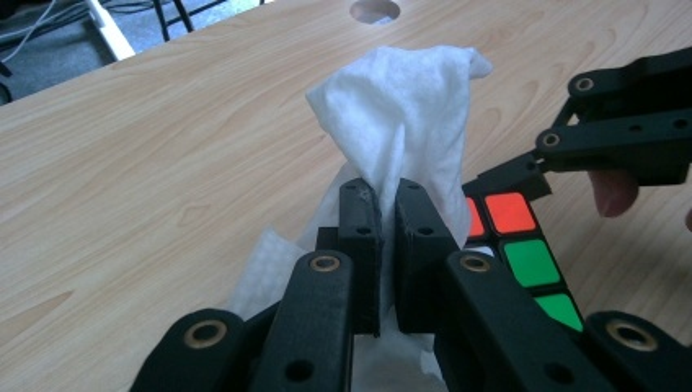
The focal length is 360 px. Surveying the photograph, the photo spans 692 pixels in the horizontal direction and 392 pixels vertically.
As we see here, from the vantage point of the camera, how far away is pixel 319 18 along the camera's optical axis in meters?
0.342

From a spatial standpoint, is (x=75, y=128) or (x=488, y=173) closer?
(x=488, y=173)

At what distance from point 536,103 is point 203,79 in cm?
26.6

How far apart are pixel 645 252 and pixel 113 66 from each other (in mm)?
415

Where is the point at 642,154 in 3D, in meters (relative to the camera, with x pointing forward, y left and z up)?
(0.113, -0.095, 0.014)

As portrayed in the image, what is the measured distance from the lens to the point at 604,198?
0.135 meters

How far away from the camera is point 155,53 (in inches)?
12.50

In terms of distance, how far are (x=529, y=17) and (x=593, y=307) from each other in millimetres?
280

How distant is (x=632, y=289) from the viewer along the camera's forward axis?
0.186 metres

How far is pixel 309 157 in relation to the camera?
0.243 m

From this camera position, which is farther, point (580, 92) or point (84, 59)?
point (84, 59)

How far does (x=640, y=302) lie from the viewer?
18.2cm

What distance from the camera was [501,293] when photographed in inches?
2.29

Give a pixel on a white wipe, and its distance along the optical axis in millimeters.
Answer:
[416, 105], 98 millimeters

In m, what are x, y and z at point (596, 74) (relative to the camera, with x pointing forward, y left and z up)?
(0.123, -0.088, 0.043)

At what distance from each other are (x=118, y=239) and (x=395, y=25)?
288 mm

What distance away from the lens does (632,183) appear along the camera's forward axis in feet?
0.425

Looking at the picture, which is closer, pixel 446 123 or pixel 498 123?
pixel 446 123
